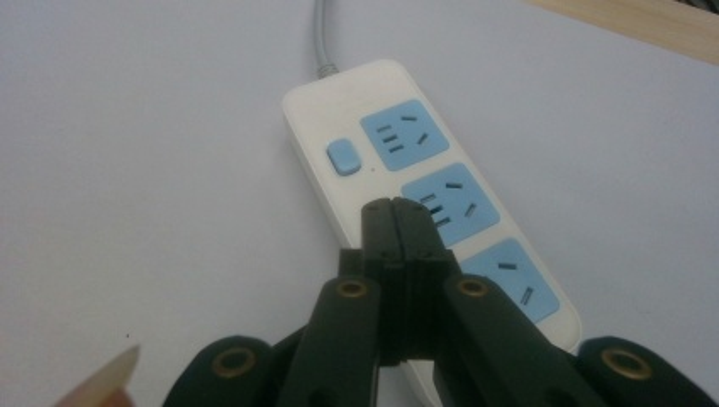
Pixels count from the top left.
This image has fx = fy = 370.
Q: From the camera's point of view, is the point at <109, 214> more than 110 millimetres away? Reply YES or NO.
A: YES
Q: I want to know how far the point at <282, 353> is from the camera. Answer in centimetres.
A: 6.2 centimetres.
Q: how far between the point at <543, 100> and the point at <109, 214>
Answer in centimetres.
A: Approximately 25.8 centimetres.
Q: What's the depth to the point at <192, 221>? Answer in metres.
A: 0.189 metres, roughly.
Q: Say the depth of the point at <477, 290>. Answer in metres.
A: Its depth is about 0.072 metres.
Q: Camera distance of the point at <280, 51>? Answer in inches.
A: Looks like 9.4 inches.
